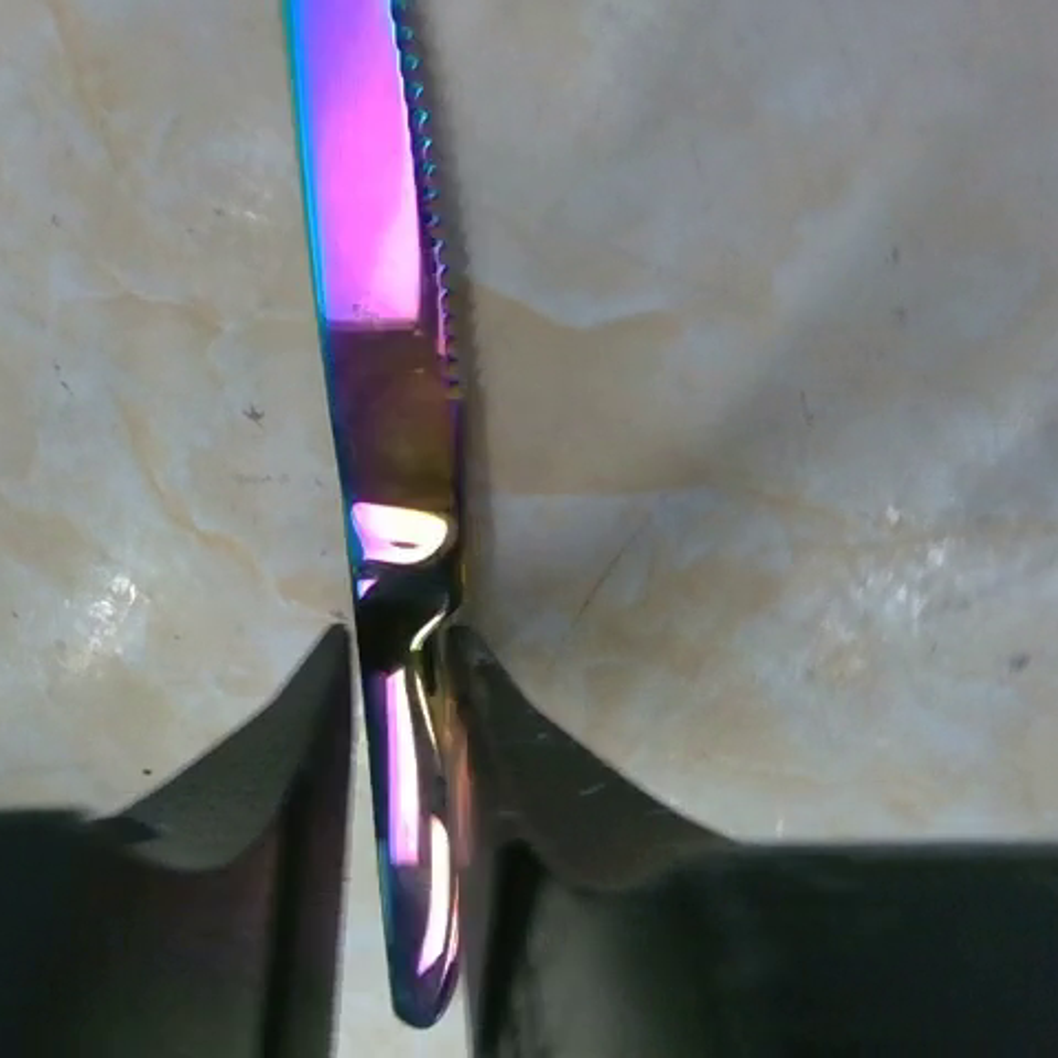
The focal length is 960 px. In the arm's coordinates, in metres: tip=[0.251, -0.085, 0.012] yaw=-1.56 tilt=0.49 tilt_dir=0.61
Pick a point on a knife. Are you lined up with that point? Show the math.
Knife: pixel (375, 199)
Going straight down, the gripper lands at: (403, 652)
Gap right in the picture ~ -0.004 m
Gap up in the picture ~ 0.067 m
Picture right, in the arm's axes = (cos(yaw), sin(yaw)) = (cos(-1.56), sin(-1.56)) = (0.011, -1.000)
Picture up, in the arm's axes = (-sin(yaw), cos(yaw)) = (1.000, 0.011)
Move = gap right * picture right + gap up * picture up = -0.004 * (0.011, -1.000) + 0.067 * (1.000, 0.011) = (0.067, 0.005) m
Goal = tip + move = (0.251, -0.085) + (0.067, 0.005) = (0.318, -0.080) m
Distance to move = sqrt(0.067**2 + 0.005**2) = 0.067 m
Lined up (within 0.02 m)? 0.067 >= 0.02, so no
